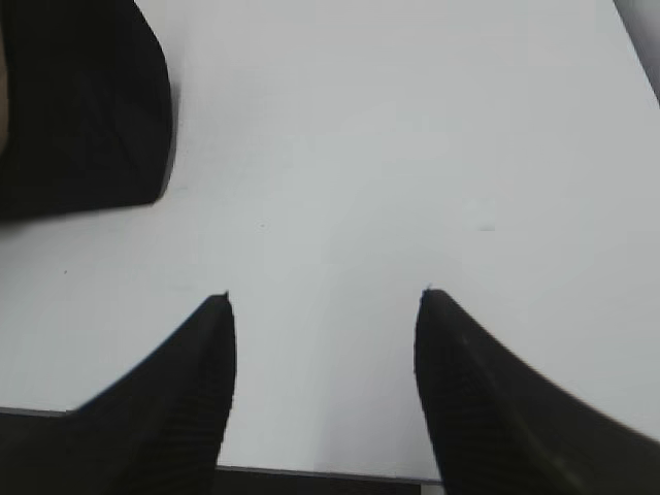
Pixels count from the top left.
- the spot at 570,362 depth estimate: 31.6 centimeters
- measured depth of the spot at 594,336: 32.3 centimeters
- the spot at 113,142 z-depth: 36.6 centimeters
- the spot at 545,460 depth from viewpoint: 6.0 centimeters
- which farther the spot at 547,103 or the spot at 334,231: the spot at 547,103
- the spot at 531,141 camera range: 41.5 centimeters
